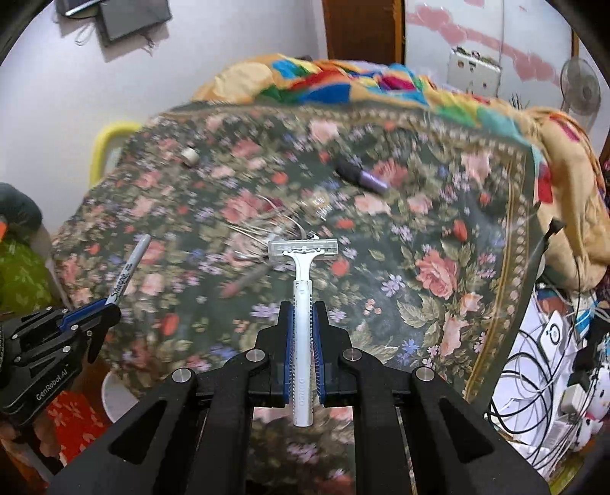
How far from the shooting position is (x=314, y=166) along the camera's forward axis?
1.172 ft

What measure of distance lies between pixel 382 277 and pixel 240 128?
39.1cm

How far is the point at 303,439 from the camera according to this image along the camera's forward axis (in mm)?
156

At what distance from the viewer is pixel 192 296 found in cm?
25.3

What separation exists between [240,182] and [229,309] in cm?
21.1

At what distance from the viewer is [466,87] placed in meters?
0.89

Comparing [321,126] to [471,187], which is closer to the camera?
[471,187]

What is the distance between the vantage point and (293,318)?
10.6cm

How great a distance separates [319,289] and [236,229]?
0.451 feet

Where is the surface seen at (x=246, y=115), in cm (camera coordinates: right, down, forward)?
(-10.9, -28.9, 43.0)

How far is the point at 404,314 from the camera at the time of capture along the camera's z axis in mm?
209

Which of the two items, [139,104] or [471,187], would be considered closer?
[471,187]

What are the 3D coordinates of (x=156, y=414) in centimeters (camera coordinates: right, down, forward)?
(-4.1, 4.7, 4.6)

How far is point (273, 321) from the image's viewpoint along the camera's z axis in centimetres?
22.6

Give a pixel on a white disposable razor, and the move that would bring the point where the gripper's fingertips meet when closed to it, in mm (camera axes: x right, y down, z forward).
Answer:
(302, 281), offset (2, -20, 0)

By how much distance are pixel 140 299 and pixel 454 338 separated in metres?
0.39

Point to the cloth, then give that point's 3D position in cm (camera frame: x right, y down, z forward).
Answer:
(419, 248), at (14.1, -0.4, 24.7)

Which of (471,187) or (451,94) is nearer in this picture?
(471,187)

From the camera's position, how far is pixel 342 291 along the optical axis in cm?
23.4
